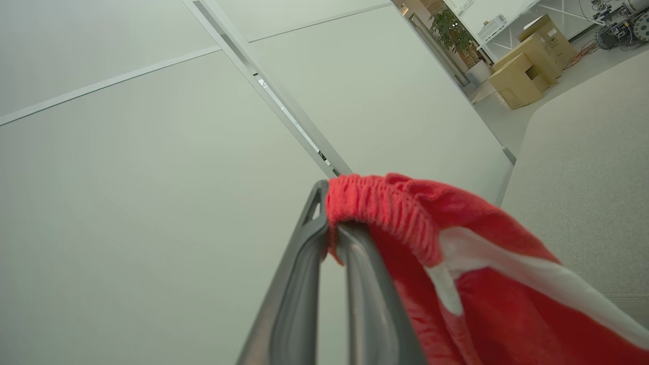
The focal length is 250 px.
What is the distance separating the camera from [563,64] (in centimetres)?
236.0

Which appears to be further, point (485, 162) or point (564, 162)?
point (485, 162)

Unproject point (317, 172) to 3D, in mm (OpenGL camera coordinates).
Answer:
(-21, 7, -728)

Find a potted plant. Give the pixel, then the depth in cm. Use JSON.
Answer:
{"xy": [451, 25], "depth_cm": 397.1}

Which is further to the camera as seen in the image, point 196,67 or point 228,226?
point 196,67

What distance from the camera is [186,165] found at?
1.864 ft

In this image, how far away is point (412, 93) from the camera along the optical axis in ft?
3.475

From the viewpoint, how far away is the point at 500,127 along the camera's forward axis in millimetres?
2277

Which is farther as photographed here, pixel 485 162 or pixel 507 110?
pixel 507 110

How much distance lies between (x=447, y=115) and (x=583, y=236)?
2.645ft

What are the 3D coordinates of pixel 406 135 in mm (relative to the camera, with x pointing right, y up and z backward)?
(319, 152, -958)

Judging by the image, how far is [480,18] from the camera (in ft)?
9.836

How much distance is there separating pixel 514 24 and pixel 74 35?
3911 millimetres

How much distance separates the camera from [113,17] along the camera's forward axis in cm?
60.4

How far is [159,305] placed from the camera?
17.96 inches

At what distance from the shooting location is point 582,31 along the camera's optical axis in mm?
2593

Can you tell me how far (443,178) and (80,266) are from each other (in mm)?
1067

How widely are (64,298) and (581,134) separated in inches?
49.77
